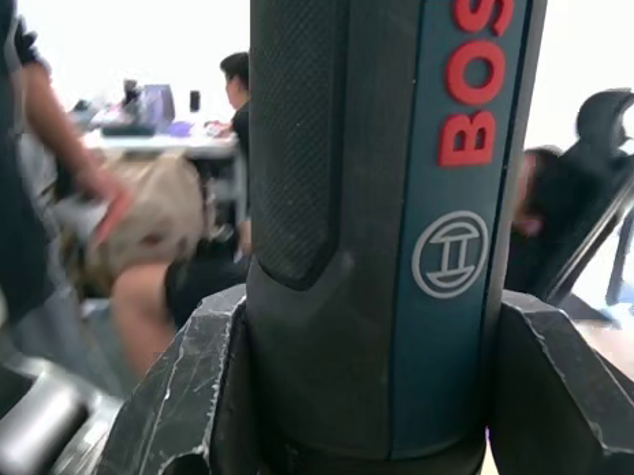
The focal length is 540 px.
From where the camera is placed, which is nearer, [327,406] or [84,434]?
[327,406]

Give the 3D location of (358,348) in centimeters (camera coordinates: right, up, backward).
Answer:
(0.5, -1.4, -6.6)

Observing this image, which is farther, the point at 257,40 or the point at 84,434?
the point at 84,434

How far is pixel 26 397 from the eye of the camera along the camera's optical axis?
27.0 centimetres

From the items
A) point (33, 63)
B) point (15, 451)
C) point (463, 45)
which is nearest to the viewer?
point (463, 45)

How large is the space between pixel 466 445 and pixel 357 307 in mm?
31

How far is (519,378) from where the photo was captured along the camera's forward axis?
2.83 inches

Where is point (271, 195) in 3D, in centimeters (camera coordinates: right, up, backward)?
(-0.6, 0.5, -6.7)

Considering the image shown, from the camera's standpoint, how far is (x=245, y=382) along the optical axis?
7.6cm

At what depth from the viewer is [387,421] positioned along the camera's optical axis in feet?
0.232

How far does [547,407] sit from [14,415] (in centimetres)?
27.2

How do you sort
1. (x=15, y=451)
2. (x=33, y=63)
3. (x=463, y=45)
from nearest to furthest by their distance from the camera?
(x=463, y=45), (x=15, y=451), (x=33, y=63)

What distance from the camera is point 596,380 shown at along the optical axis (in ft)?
0.205

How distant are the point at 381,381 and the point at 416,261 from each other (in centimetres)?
1.7

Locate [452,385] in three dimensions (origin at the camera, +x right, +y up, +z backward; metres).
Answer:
(0.018, -0.020, -0.072)

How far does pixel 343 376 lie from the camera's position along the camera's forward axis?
6.8 cm

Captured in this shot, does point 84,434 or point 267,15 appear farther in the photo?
point 84,434

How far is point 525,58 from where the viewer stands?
60 millimetres

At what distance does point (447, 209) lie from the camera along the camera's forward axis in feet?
0.201

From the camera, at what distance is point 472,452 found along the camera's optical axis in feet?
0.264

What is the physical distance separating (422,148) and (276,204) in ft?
0.063

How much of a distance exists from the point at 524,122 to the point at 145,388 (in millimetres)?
55

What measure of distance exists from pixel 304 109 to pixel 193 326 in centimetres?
3.6
